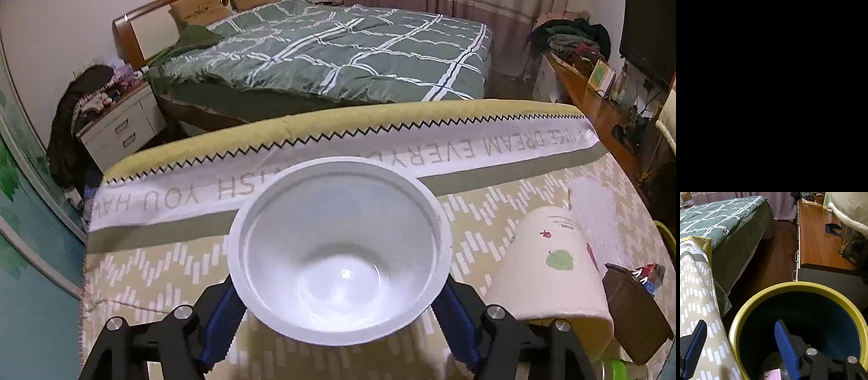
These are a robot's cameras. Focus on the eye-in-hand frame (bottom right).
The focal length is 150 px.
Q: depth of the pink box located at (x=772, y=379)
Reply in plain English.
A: Close to 263 mm.
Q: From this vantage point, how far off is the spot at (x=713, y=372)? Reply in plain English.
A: 121 mm, roughly.
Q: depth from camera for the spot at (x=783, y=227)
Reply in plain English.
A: 2484 mm from the camera.
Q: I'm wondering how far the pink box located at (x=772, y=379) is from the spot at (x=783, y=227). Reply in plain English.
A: I get 2544 mm.
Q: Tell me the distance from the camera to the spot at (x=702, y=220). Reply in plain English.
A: Depth: 1115 mm.
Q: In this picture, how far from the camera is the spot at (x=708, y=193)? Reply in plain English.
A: 2483 mm from the camera.
